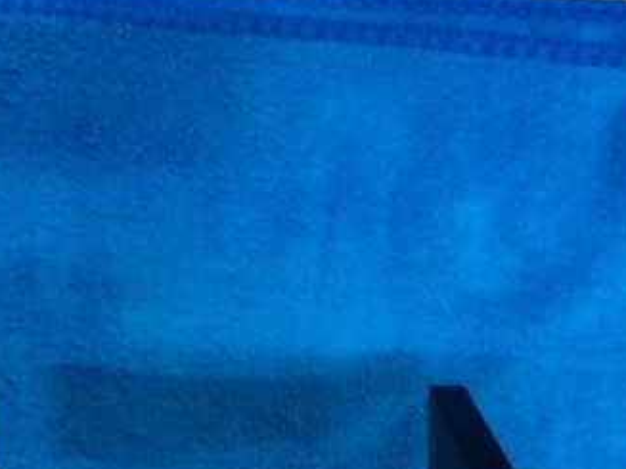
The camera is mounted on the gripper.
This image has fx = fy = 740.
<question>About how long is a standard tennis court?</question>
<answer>A standard tennis court is about 23.8 metres, or 78 feet, long.</answer>
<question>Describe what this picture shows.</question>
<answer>A close view of soft blue fabric with a stitched border at the top, a broad shadow across the lower part and a dark shape at the bottom edge.</answer>
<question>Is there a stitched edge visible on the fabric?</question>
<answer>Yes, along the top.</answer>
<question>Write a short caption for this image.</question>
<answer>A wrist camera's close-up of blue cloth.</answer>
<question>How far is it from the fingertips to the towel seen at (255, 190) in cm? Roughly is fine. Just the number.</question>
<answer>5</answer>
